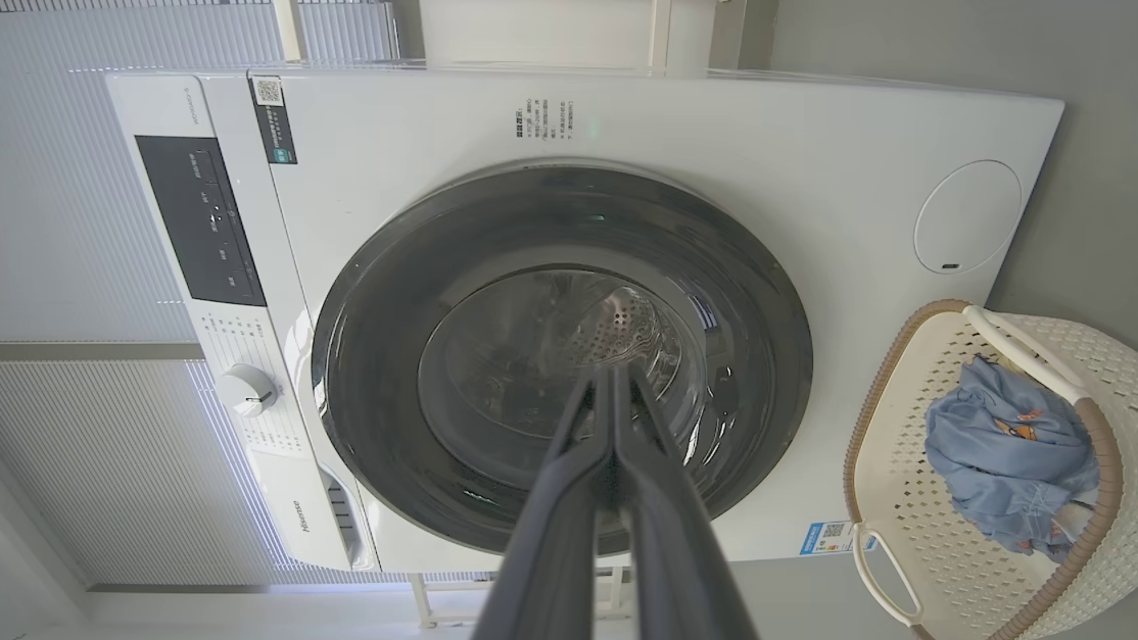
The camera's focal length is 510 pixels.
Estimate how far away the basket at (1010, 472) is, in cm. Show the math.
Physical span ~ 29.8 cm
Edge pixels: (891, 614), (1120, 344)
Span in pixels = sqrt((1120 - 891)**2 + (614 - 344)**2) = 354 px
Depth = focal length * physical span / span in pixels = 510 * 29.8 / 354 = 42.9 cm
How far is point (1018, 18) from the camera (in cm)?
47.5
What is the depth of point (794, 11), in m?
0.947
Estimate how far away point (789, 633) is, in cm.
100.1
